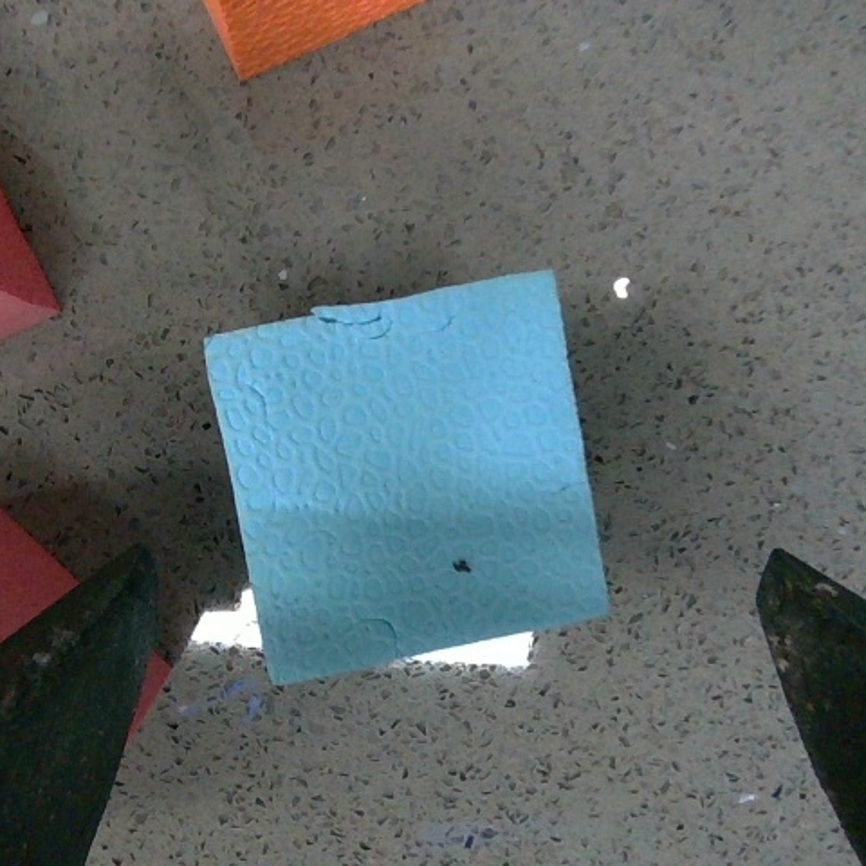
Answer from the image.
A gripper closing on the smooth blue block at <408, 469> needs an opening of about 5.6 cm.
